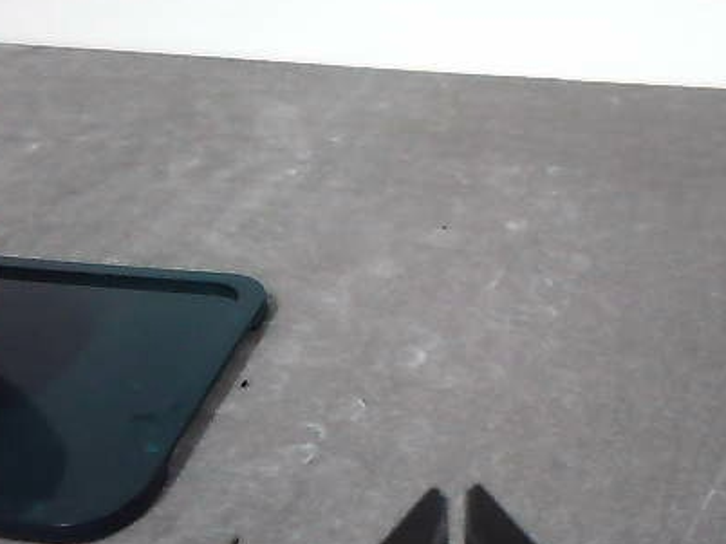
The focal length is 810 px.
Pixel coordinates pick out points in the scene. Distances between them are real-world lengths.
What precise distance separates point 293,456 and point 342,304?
0.351 feet

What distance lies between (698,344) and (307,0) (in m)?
0.487

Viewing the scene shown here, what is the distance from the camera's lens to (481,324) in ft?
1.226

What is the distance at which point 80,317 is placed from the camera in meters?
0.390

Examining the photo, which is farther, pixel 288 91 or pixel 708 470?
pixel 288 91

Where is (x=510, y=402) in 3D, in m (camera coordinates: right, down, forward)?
(0.059, 0.053, 0.323)

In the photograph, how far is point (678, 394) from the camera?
1.056ft

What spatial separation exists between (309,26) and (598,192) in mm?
339

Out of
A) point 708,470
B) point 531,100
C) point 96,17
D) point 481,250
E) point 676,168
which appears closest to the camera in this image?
point 708,470

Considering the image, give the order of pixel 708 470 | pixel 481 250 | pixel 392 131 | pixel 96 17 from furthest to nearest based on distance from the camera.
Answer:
pixel 96 17 > pixel 392 131 > pixel 481 250 > pixel 708 470

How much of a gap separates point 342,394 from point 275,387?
0.093 feet

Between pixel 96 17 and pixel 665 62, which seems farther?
pixel 96 17

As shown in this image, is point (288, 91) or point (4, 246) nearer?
point (4, 246)

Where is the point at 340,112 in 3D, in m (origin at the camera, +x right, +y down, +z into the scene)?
(-0.016, -0.120, 0.628)

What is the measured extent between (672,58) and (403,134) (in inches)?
9.74

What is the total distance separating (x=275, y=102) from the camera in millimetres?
652

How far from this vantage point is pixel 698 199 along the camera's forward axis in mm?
480

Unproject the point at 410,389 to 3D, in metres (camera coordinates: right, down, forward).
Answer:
(0.020, 0.049, 0.334)

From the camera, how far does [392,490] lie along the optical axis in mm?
285

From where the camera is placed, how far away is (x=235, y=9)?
734mm

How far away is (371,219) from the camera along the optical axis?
0.472 meters

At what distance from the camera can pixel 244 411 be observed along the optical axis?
32.8 centimetres
